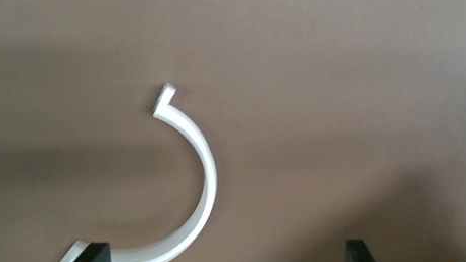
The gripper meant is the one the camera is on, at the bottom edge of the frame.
1. Forward distance along the approach axis, fingertips to the white curved strip (centimetres)? Roughly is fine. Digits only.
18
2. What left-right and up-down translation of the end effector aligns it with the white curved strip, leaving depth alone (centimetres)? Roughly is fine. Digits only. Count right and down as positive.
-10, +10
